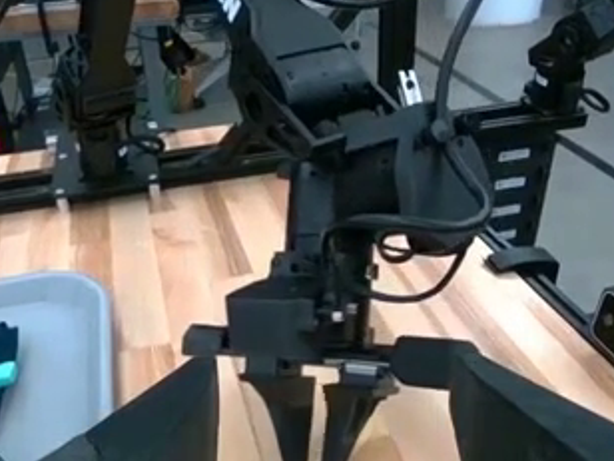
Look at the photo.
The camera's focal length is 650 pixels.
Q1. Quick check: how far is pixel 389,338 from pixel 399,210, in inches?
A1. 8 inches

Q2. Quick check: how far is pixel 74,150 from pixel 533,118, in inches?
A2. 24 inches

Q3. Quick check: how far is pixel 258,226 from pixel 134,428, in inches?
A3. 24 inches

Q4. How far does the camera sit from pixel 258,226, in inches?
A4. 27 inches

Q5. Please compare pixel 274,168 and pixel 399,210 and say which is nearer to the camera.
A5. Pixel 399,210

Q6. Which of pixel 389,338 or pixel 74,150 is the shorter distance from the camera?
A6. Pixel 389,338

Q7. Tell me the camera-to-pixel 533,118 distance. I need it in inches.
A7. 35 inches

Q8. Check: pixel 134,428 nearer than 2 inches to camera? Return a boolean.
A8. False

